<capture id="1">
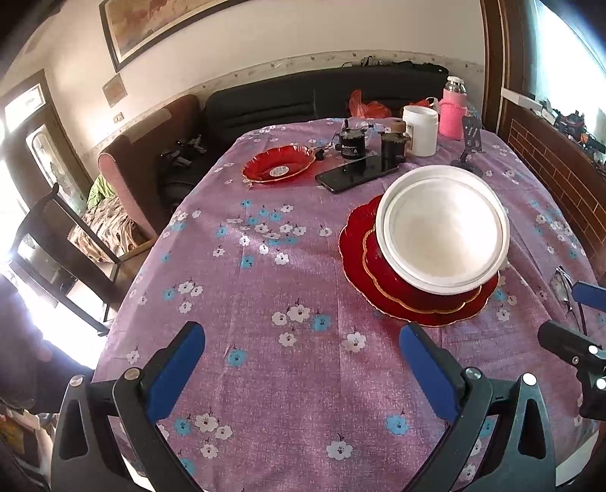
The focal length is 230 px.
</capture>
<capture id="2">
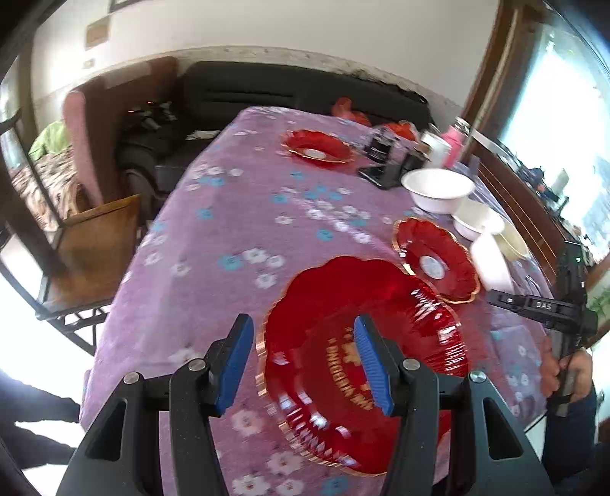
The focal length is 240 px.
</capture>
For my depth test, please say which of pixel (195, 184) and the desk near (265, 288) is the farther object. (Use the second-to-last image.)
pixel (195, 184)

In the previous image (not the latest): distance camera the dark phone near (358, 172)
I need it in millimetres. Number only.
431

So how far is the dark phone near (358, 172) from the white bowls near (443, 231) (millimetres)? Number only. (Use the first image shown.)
240

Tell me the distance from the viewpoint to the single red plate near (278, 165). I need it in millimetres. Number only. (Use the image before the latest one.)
523

